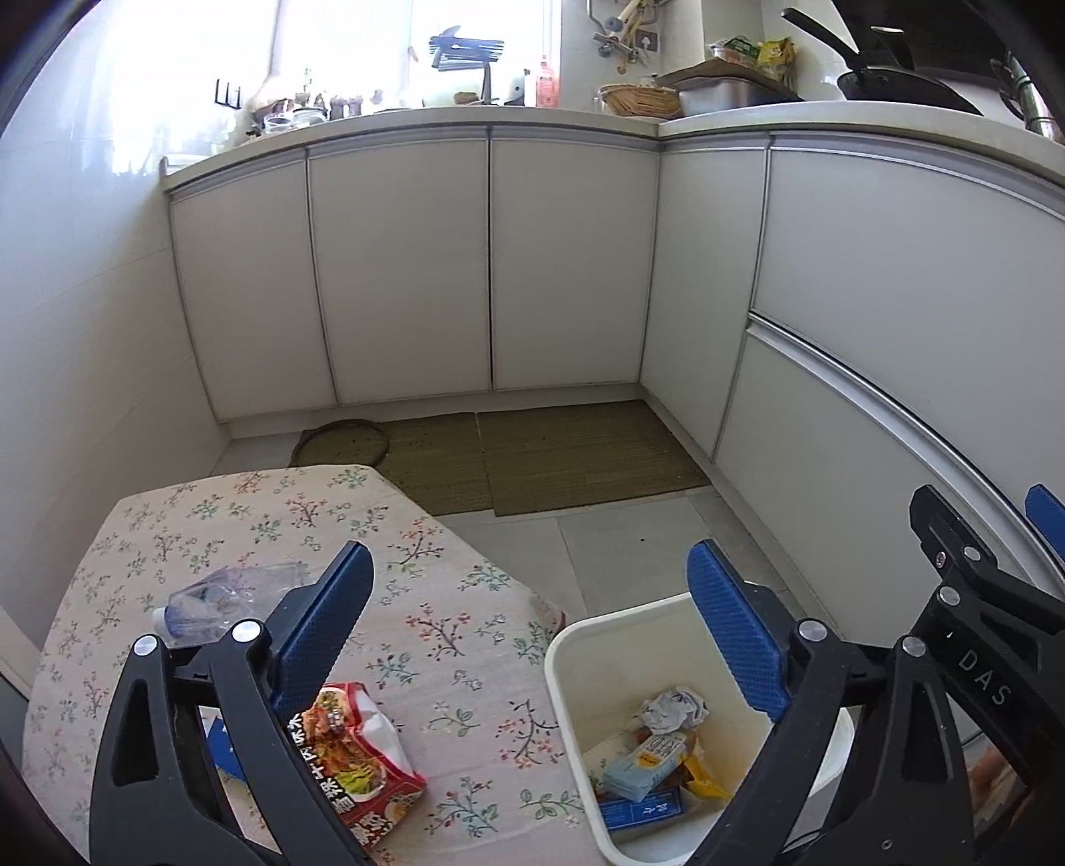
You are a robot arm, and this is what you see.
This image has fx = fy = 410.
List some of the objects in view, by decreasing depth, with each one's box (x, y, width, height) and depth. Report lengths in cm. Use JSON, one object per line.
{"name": "brown floor mat", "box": [478, 400, 232, 115], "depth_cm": 93.8}
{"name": "brown floor mat", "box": [298, 413, 194, 103], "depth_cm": 91.4}
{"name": "metal container", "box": [292, 107, 36, 22], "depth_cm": 81.5}
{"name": "wicker basket", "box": [599, 84, 83, 35], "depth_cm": 74.2}
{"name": "crumpled white paper", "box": [639, 686, 71, 49], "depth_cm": 38.9}
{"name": "white trash bin", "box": [545, 594, 309, 272], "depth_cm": 34.4}
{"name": "light blue plastic packet", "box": [602, 731, 92, 71], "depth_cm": 30.7}
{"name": "clear plastic bottle", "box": [152, 563, 161, 85], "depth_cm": 24.9}

